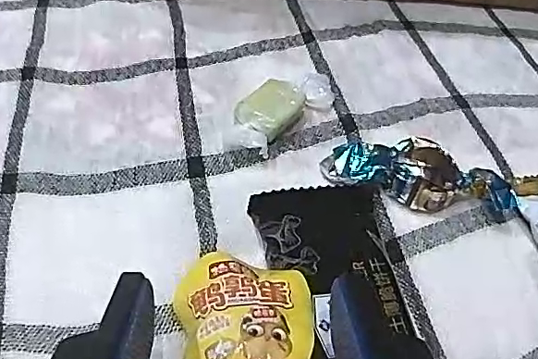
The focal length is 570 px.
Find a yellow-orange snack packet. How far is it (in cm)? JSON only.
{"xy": [250, 322], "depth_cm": 13.0}
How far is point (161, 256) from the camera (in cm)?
15.9
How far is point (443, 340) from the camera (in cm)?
14.9
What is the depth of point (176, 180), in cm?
17.9
